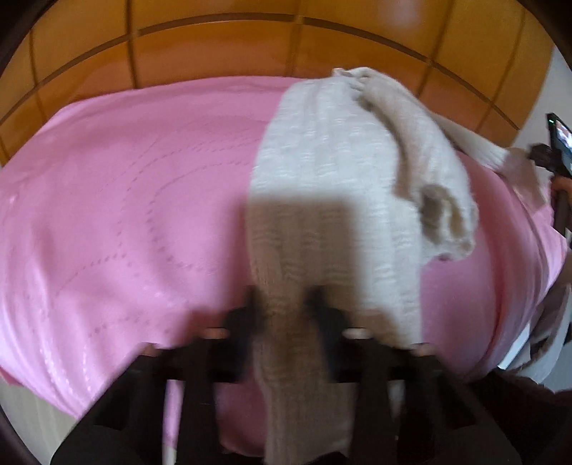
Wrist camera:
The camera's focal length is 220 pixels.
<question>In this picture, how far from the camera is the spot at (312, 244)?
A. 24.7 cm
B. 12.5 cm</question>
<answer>B</answer>
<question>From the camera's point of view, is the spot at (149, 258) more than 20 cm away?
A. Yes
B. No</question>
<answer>B</answer>
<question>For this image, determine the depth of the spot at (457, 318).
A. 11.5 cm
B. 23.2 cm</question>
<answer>A</answer>
